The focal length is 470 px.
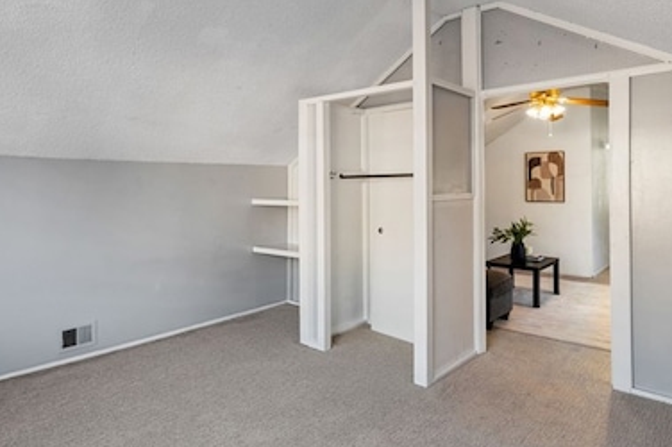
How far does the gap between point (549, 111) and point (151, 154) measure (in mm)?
3772

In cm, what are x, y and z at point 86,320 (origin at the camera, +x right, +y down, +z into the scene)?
(-175, 68, 314)

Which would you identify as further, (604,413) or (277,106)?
(277,106)

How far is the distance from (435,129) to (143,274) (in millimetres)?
2331

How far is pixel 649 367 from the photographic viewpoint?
10.3 feet

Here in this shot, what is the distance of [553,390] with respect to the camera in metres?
3.14

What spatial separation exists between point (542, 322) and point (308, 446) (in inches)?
116

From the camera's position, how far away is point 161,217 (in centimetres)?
355

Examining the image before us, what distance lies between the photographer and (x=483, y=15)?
11.5 feet

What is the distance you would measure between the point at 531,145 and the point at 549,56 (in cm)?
385

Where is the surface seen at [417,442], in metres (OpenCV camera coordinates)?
(0.35, 1.01, 2.45)

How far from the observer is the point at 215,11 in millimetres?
2424

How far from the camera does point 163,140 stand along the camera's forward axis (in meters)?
3.26

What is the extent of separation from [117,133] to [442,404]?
2.57 metres

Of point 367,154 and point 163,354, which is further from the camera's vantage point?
point 367,154

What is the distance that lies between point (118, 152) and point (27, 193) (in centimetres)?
67

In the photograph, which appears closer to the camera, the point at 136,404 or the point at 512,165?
the point at 136,404

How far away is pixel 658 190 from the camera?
3.03 meters

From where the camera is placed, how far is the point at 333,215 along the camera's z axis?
3838 mm

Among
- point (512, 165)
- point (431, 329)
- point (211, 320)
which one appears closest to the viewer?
point (431, 329)

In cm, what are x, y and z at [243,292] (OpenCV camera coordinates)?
(-87, 62, 433)

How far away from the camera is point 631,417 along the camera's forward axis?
2886mm

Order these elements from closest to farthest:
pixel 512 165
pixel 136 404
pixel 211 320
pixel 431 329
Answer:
1. pixel 136 404
2. pixel 431 329
3. pixel 211 320
4. pixel 512 165
